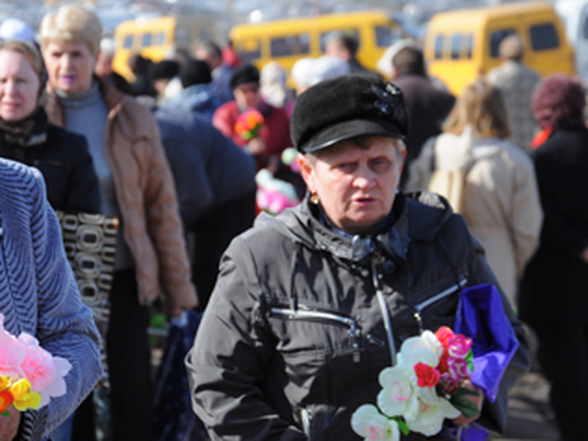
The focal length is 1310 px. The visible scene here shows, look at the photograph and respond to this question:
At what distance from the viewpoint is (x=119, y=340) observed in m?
5.52

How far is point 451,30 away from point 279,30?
229 inches

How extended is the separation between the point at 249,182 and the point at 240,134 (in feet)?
4.87

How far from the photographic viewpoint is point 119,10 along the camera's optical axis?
4569 cm

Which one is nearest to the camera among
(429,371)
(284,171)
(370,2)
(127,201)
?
(429,371)

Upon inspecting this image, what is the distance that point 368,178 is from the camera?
2.92m

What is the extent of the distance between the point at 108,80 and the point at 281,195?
83.5 inches

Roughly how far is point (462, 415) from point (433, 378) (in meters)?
0.15

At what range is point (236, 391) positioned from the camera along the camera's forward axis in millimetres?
2917

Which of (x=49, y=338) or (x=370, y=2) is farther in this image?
(x=370, y=2)

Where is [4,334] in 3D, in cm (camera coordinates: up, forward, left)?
(-21, 239, 54)

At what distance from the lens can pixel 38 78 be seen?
4.90 m

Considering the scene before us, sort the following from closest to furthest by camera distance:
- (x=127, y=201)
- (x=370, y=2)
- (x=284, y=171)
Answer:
(x=127, y=201)
(x=284, y=171)
(x=370, y=2)

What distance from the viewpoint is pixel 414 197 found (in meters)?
3.21

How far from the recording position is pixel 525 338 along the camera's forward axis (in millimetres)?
3110

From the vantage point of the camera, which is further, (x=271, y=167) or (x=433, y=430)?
(x=271, y=167)

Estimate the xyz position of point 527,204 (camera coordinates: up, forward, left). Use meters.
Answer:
(0.08, 6.76, -1.19)

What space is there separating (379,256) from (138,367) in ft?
9.26

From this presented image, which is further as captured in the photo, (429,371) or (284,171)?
(284,171)

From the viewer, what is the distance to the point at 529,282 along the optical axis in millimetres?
7303

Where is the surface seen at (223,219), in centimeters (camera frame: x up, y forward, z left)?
(1, 743, 40)

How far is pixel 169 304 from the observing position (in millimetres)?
5632

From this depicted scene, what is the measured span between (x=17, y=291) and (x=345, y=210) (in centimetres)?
76
